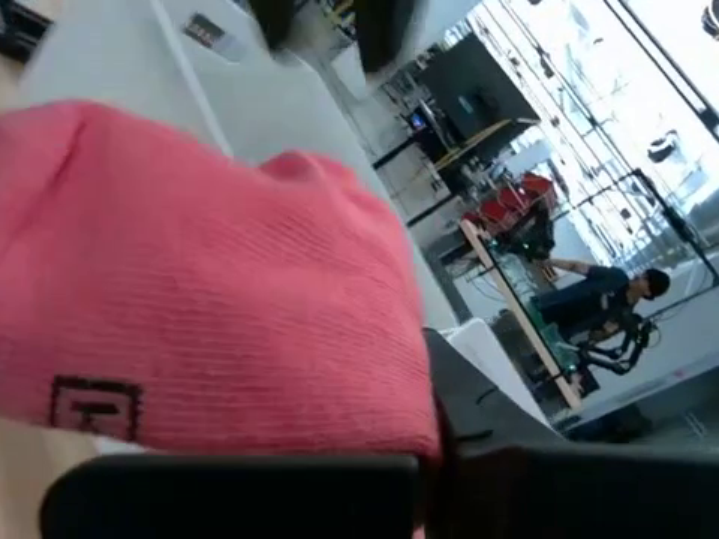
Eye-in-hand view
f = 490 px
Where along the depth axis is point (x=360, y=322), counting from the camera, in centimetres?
about 7.7 centimetres

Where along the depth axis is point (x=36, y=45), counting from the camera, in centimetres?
about 50.4 centimetres

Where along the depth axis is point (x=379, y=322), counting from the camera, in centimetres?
about 7.9 centimetres

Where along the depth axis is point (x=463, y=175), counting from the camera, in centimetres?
about 317.6 centimetres

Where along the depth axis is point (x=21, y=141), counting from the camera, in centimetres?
about 7.5 centimetres

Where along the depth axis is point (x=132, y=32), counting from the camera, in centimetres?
about 33.1 centimetres

